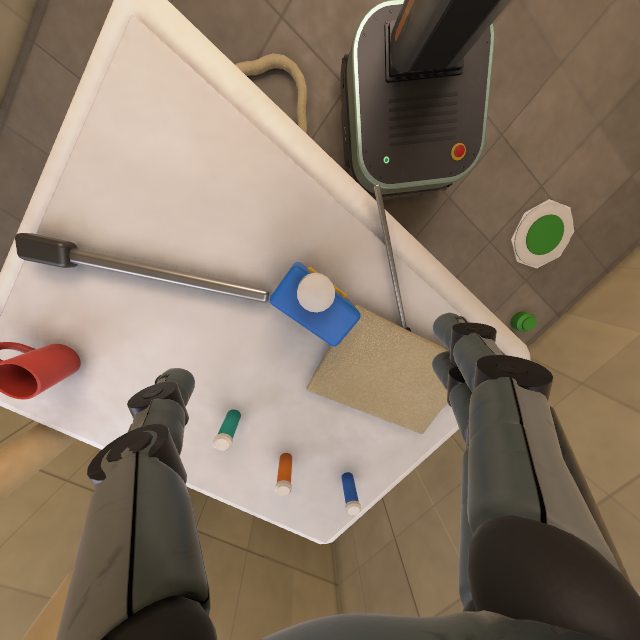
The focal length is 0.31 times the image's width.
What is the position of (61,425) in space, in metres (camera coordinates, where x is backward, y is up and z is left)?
(-0.409, -0.189, 0.463)

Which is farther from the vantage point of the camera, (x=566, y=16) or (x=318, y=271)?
(x=566, y=16)

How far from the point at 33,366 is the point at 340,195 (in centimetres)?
48.6

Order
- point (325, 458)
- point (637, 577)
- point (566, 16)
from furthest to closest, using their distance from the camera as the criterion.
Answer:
point (566, 16) → point (637, 577) → point (325, 458)

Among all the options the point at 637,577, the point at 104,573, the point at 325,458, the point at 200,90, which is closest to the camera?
the point at 104,573

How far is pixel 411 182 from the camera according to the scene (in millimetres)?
757

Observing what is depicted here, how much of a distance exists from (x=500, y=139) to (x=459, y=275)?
1.857ft

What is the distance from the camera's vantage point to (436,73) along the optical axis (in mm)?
666

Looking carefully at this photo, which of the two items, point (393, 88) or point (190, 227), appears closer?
point (190, 227)

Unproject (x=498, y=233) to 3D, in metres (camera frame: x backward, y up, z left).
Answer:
(-1.072, 0.407, -0.839)

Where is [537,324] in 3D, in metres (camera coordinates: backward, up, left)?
(-1.234, -0.024, -1.177)

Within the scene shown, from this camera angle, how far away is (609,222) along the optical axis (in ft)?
3.577

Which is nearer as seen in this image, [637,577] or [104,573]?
[104,573]

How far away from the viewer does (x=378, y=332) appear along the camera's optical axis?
368 mm

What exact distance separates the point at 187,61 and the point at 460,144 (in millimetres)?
800

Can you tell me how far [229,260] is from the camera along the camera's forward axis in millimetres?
341

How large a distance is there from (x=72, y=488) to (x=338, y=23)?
6.887 feet

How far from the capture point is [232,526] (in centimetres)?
123.3

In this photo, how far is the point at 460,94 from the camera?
691 mm

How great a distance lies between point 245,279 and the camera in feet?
1.153

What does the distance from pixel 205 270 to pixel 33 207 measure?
9.43 inches

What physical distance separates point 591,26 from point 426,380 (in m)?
1.539

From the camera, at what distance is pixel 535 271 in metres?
1.141
